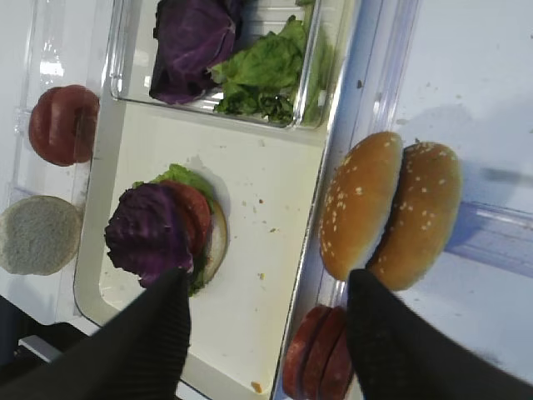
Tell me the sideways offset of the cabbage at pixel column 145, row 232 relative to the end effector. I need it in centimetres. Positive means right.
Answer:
-9.8
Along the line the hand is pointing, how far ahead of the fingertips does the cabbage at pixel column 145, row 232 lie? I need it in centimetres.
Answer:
19.5
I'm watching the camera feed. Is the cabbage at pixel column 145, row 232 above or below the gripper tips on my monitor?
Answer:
above
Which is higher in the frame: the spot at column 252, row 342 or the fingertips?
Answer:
the fingertips
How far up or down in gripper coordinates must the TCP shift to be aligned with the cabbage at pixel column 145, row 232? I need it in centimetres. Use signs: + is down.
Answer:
8.1
